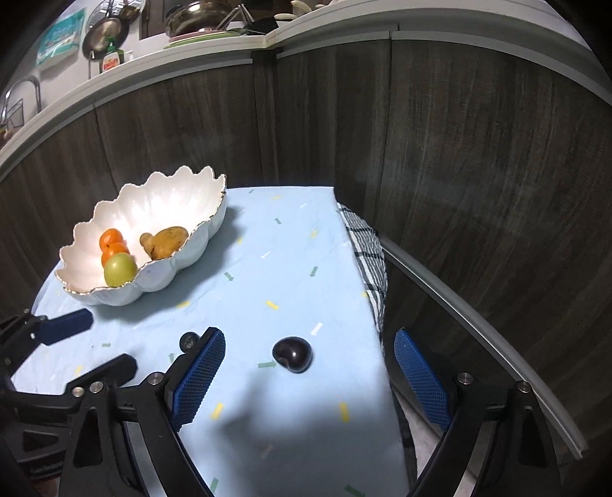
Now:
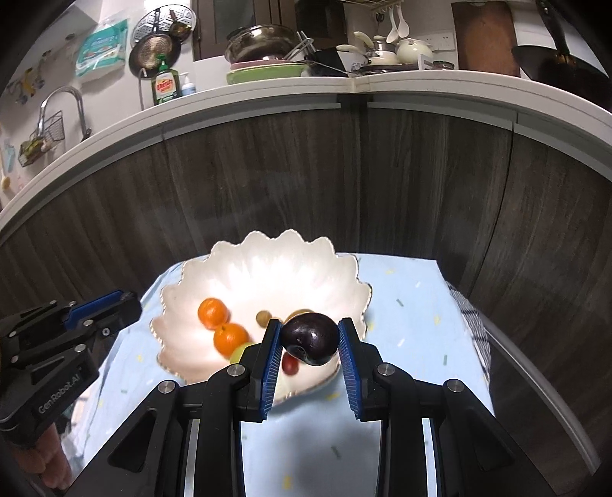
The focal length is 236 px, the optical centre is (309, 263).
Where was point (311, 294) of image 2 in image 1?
[194, 220]
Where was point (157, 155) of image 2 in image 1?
[89, 122]
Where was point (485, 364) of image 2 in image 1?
[373, 280]
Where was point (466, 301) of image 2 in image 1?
[361, 221]
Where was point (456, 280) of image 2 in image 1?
[359, 206]
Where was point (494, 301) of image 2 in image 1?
[400, 223]
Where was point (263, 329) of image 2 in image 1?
[146, 251]
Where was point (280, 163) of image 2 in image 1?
[193, 117]
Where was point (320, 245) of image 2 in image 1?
[204, 175]
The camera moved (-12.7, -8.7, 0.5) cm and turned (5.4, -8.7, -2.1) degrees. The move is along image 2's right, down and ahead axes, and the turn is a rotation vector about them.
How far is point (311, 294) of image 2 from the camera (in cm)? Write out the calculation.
Match in image 1: (194, 220)
Lens distortion: too large to triangulate
Depth ~ 35.2 cm
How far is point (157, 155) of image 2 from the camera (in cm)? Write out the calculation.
Match in image 1: (89, 122)
Lens distortion: too large to triangulate
Depth ~ 36.5 cm
